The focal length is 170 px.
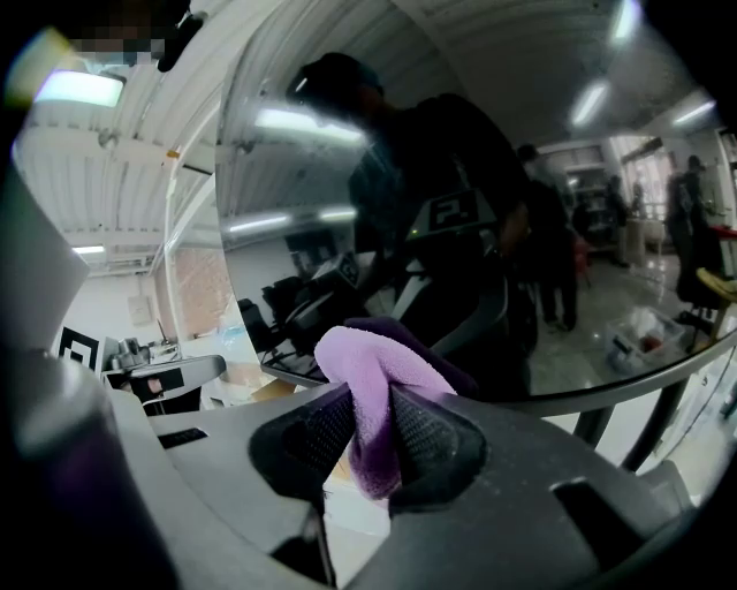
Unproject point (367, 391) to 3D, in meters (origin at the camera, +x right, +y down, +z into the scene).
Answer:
(-0.002, 0.056, 0.093)

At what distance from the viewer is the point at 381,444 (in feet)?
0.282

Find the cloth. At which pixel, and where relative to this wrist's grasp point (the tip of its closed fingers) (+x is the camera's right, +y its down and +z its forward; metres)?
(373, 396), offset (0.008, 0.007, -0.014)

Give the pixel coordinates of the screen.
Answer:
(483,207)

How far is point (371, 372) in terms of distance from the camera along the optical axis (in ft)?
0.314

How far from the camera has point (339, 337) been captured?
104 millimetres

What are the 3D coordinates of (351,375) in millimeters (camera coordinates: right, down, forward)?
(-12, 47, 96)

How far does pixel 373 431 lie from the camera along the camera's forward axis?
8.7 cm

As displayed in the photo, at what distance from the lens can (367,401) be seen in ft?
0.303

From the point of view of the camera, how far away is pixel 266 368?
0.224 metres

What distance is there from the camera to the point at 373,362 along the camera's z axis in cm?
9.7

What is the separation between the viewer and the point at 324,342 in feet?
0.352
